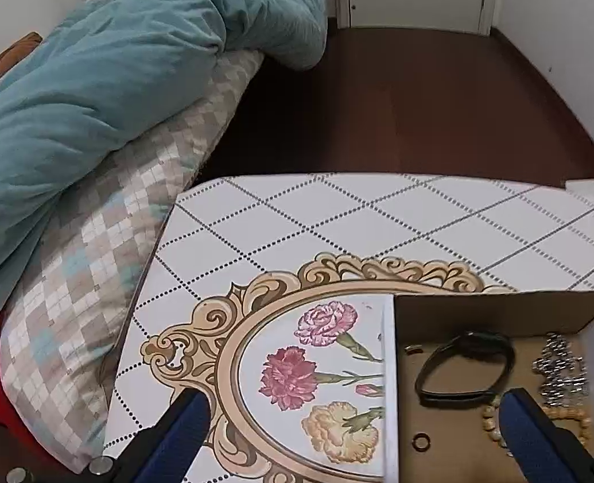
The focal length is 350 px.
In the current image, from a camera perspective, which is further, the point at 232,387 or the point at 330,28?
the point at 330,28

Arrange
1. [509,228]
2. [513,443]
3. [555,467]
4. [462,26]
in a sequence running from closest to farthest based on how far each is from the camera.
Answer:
[555,467], [513,443], [509,228], [462,26]

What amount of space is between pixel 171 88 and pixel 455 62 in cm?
151.9

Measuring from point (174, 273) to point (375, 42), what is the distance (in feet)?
5.893

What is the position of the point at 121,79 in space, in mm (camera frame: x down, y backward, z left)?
(-194, -348, 211)

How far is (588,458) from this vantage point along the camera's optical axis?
0.050 meters

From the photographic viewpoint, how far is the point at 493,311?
7.84 inches

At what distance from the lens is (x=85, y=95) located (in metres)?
0.319

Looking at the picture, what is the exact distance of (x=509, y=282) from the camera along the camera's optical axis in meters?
0.261

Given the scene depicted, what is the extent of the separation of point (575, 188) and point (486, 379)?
66.5 centimetres

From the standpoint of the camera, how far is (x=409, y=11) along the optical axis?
5.549ft

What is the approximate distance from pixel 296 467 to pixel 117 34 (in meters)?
0.527

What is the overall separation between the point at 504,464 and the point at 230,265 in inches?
10.98

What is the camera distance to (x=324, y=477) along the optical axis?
7.77 inches

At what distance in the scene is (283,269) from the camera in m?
0.306

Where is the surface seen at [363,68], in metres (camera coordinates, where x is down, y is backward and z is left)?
(-0.790, -1.441, -0.269)

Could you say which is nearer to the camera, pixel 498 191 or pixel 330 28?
pixel 498 191

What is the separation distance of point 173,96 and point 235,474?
446 mm

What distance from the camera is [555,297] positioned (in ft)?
0.594

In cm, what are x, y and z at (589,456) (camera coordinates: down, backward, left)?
(5.0, -5.0, -6.9)

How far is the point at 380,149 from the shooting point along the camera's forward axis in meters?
1.064

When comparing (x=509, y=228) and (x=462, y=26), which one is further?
(x=462, y=26)

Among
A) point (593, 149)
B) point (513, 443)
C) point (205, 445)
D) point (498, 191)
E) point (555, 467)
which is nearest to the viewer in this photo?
point (555, 467)
